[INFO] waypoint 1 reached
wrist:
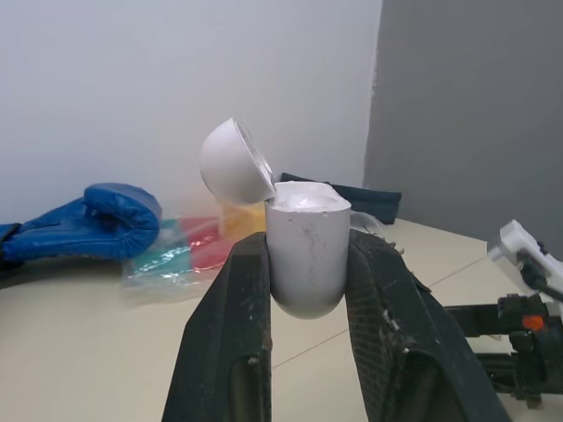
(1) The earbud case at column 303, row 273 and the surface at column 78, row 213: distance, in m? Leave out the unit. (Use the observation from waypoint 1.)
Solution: 0.535
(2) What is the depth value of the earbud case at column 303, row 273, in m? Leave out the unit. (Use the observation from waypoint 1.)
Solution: 0.083
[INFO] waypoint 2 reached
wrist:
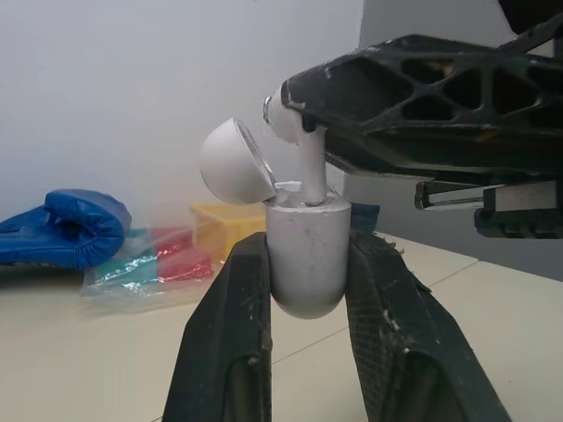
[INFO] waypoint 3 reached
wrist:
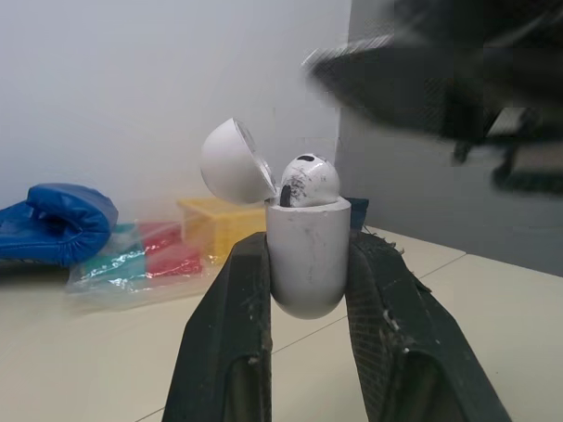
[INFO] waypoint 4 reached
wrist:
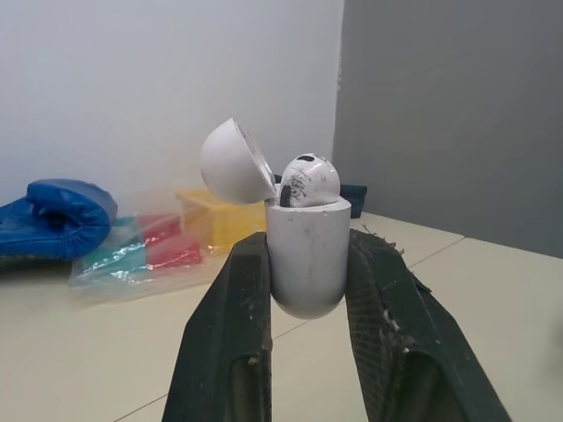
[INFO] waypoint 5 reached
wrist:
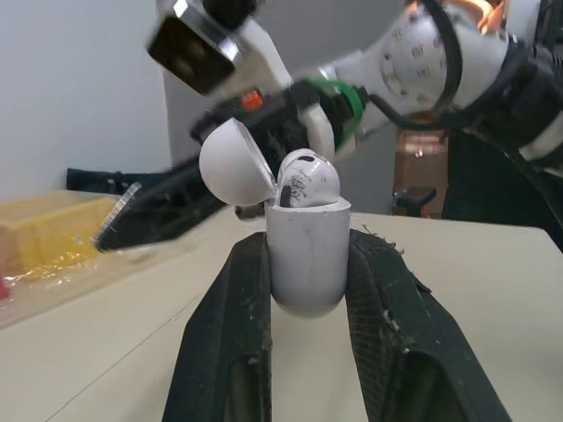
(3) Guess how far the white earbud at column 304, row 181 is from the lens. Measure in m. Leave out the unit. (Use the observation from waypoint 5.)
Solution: 0.087
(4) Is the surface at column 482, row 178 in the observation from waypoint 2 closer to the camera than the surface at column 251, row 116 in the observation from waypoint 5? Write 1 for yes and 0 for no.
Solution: 1
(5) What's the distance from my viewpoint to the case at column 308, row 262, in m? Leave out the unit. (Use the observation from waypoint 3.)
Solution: 0.081
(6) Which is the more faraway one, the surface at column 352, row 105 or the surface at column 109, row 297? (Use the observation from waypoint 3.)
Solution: surface at column 109, row 297
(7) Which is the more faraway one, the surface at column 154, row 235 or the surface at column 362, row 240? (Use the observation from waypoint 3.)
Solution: surface at column 154, row 235
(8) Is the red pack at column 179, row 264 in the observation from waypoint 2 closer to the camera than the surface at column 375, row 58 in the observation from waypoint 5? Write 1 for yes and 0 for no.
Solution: 0
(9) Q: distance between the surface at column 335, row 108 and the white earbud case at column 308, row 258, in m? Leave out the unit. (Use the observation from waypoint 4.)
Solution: 0.979
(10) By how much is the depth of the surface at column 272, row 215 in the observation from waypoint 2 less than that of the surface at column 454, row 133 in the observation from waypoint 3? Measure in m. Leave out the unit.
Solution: 0.021
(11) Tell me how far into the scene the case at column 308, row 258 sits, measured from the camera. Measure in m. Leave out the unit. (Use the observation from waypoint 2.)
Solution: 0.081
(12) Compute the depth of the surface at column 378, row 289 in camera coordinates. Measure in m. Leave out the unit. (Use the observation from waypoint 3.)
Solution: 0.068
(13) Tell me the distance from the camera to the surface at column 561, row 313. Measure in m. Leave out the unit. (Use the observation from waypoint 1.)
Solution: 0.228
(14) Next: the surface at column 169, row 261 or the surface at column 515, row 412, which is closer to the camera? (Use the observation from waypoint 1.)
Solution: surface at column 515, row 412
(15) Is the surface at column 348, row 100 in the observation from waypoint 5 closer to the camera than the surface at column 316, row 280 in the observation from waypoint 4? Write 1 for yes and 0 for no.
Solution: 0
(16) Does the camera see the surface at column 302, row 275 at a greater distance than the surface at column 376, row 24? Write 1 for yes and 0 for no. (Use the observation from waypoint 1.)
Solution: 0
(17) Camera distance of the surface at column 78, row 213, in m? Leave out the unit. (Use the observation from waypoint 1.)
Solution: 0.523
